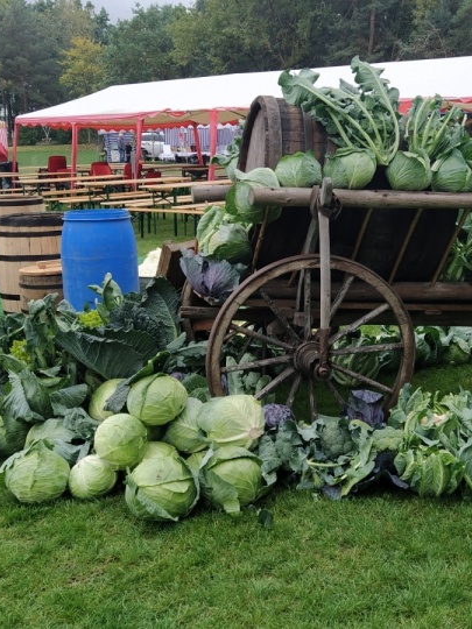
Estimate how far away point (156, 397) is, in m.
3.410
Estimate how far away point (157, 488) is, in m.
3.178
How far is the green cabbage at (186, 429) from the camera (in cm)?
346.9
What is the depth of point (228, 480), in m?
3.275
